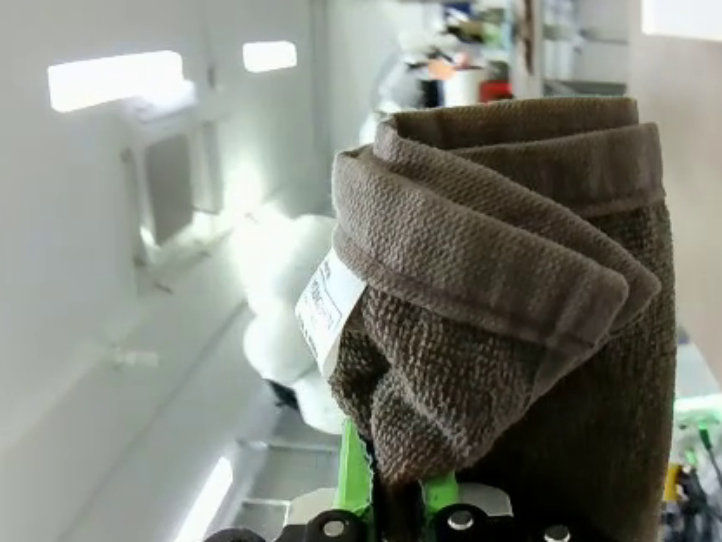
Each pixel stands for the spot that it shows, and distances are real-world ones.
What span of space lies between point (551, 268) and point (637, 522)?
0.064m

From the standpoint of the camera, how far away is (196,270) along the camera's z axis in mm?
3339

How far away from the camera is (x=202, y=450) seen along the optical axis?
337.7 cm

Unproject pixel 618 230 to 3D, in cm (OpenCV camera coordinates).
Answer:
(4.9, -0.8, 11.5)

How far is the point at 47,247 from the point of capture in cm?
214.3

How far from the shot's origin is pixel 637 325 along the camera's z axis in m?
0.117

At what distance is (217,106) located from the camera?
3.484 m

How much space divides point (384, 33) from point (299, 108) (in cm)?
97.3

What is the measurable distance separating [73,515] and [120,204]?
132.7cm

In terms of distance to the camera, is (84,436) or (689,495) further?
(84,436)

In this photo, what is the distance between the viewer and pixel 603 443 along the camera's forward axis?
4.70 inches

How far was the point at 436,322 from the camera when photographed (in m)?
0.109

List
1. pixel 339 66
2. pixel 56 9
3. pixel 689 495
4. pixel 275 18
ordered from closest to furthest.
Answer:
pixel 689 495
pixel 56 9
pixel 275 18
pixel 339 66

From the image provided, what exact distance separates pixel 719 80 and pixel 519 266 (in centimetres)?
58.3

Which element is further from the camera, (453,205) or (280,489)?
(280,489)

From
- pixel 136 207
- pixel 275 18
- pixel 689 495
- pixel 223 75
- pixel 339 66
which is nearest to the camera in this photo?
pixel 689 495

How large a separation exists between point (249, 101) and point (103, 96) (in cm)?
156.4

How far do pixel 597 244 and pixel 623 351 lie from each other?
2.6 cm

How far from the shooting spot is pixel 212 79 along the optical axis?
3.380 metres

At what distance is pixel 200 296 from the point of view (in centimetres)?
337.9

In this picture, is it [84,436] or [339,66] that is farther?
[339,66]

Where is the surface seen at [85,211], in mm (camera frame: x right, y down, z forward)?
(-1097, -235, 2356)

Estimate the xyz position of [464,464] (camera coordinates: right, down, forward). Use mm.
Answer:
(19, 36, 112)
